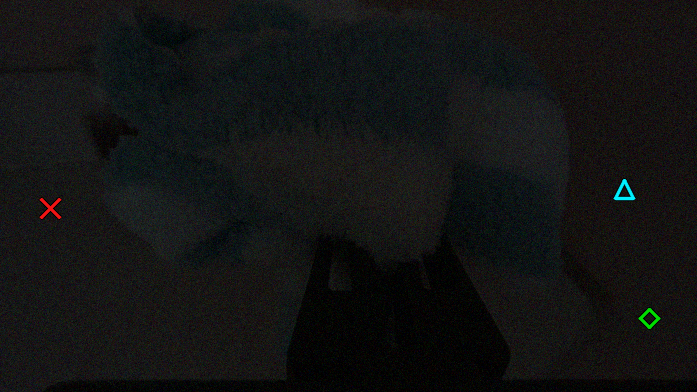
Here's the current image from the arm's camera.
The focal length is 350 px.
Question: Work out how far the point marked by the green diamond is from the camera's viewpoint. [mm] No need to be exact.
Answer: Around 235mm

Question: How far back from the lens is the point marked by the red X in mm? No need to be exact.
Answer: Around 487mm

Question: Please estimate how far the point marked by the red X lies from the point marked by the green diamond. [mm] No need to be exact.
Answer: Around 677mm

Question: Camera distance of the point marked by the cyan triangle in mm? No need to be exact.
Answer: Around 233mm

